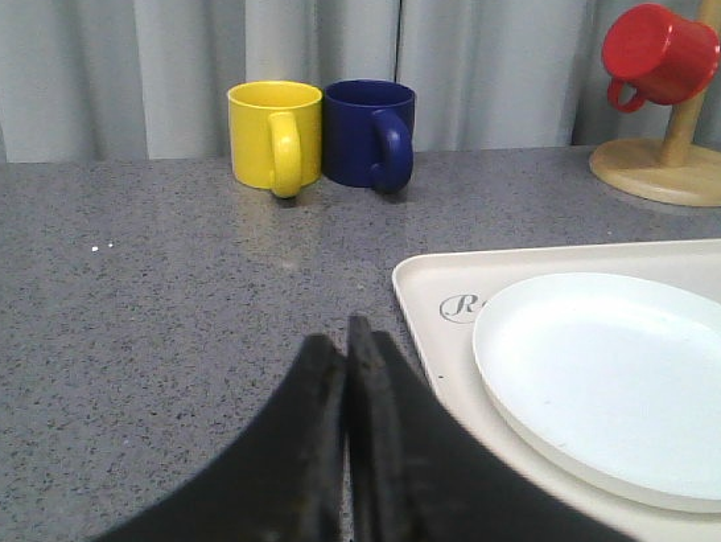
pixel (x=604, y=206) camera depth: 23.3 inches
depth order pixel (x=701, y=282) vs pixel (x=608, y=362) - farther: pixel (x=701, y=282)
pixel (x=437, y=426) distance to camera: 3.4 inches
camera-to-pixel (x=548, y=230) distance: 21.6 inches
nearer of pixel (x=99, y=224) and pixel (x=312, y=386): pixel (x=312, y=386)
